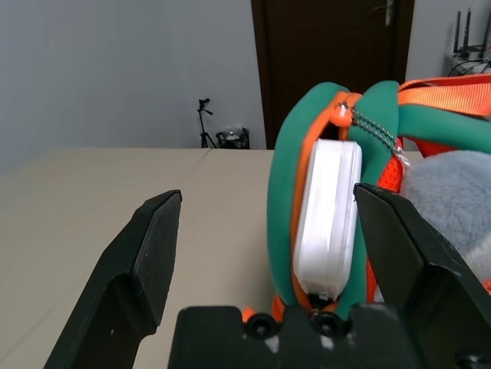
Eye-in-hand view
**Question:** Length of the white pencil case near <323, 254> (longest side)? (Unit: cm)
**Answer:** 10.0 centimeters.

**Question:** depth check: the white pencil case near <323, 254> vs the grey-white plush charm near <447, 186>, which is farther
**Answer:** The white pencil case.

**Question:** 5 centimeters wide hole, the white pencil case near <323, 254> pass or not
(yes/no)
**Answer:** Yes.

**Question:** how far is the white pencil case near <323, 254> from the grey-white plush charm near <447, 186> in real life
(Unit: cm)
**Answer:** 7.5 centimeters.

